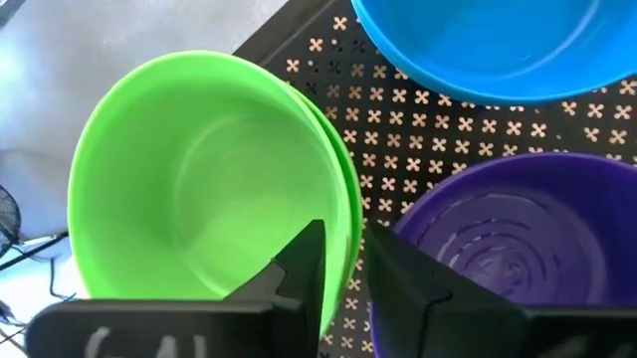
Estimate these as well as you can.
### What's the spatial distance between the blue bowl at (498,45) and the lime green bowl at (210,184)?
0.148 metres

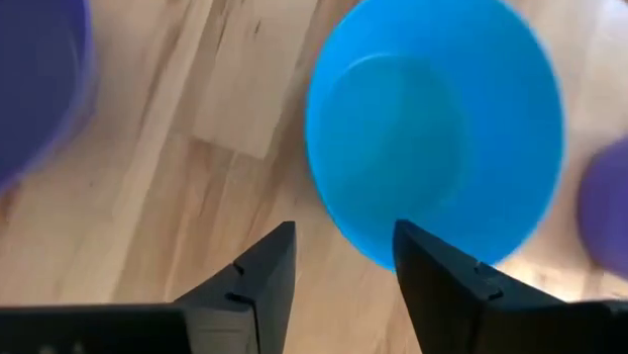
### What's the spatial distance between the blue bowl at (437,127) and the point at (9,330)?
0.175 metres

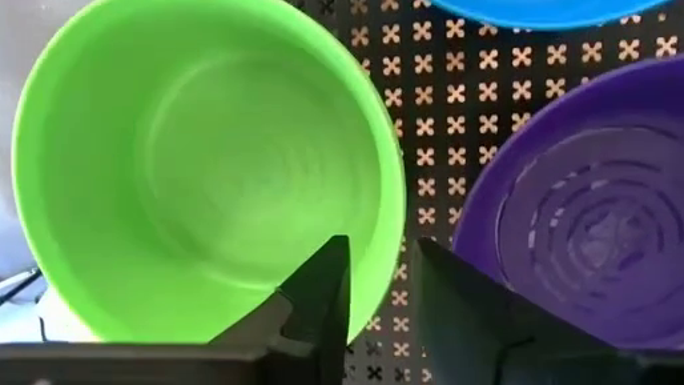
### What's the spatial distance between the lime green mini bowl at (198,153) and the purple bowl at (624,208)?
0.162 metres

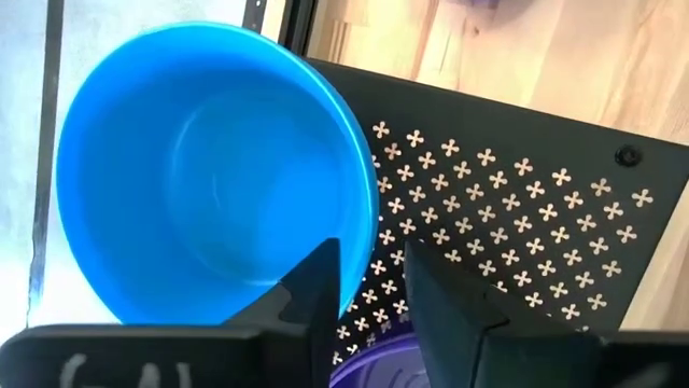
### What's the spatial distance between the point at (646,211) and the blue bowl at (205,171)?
0.194 metres

